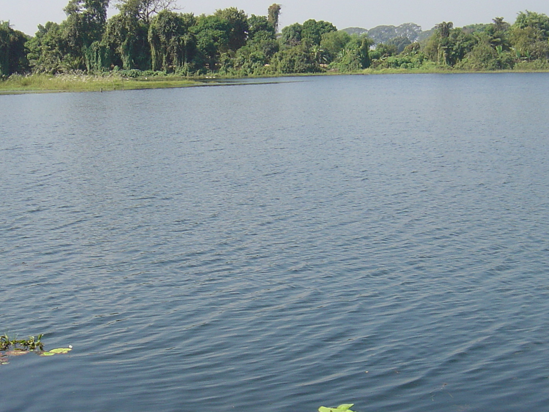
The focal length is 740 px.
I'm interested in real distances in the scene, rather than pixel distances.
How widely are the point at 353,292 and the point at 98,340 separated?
5.25 metres

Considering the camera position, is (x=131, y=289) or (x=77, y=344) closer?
(x=77, y=344)

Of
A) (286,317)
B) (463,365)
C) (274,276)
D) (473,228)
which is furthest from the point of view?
(473,228)

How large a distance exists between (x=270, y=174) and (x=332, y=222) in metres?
9.92

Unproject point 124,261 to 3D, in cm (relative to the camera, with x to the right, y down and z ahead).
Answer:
(-364, 136, 1816)

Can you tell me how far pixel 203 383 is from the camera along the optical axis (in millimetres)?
11153

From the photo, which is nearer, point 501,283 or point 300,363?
point 300,363

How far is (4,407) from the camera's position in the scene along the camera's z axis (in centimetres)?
1048

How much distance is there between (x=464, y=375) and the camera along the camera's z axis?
11202mm

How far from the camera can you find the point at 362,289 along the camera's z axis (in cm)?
1541

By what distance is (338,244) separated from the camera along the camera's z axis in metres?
19.2

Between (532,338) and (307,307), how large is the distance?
4.24 meters

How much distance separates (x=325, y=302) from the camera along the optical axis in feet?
48.1

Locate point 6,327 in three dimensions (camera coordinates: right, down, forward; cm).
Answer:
(-494, 225, 1378)

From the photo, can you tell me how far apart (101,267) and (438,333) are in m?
8.48

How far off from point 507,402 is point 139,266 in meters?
9.95

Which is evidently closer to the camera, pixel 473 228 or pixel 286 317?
pixel 286 317

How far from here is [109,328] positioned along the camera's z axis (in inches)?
538

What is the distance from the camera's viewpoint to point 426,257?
17.8 meters

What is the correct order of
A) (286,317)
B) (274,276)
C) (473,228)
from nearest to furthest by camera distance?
(286,317) → (274,276) → (473,228)

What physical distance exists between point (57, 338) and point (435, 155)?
26.1 meters

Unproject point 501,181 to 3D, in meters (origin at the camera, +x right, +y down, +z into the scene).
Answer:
(8.71, -0.94, 28.30)

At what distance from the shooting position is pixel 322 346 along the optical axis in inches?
491
